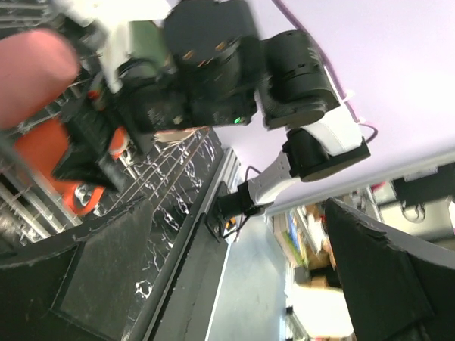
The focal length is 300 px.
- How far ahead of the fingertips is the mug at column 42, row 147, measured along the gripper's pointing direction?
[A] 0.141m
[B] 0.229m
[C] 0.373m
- [A] 0.141m
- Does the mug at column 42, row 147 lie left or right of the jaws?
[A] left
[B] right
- [A] left
